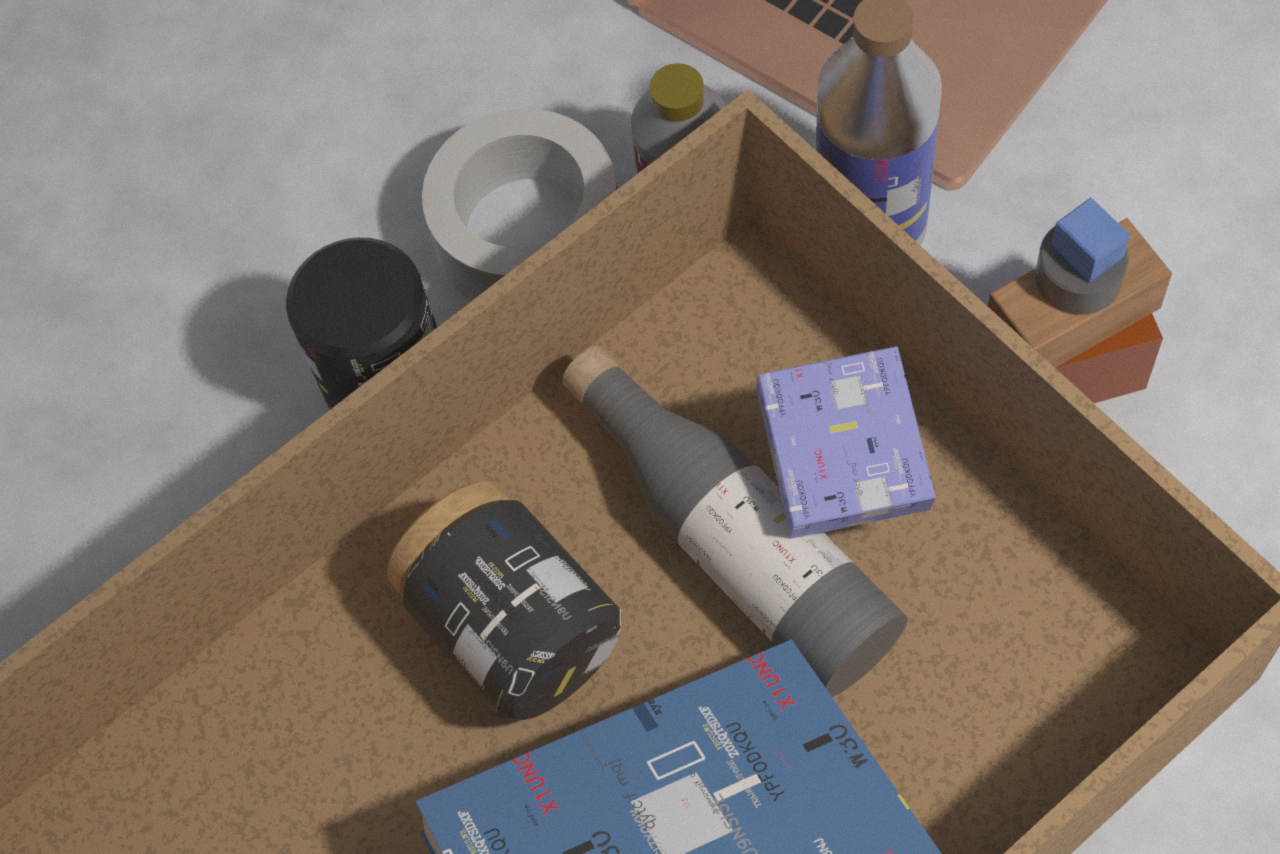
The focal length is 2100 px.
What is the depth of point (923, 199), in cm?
118.4
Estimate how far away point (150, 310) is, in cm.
125.1
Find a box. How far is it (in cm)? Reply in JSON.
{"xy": [844, 442], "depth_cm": 107.9}
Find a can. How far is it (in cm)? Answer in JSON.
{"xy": [356, 312], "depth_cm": 111.5}
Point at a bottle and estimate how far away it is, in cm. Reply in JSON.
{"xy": [882, 113], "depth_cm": 109.4}
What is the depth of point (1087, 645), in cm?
112.0
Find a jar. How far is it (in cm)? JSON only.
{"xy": [503, 600], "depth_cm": 106.4}
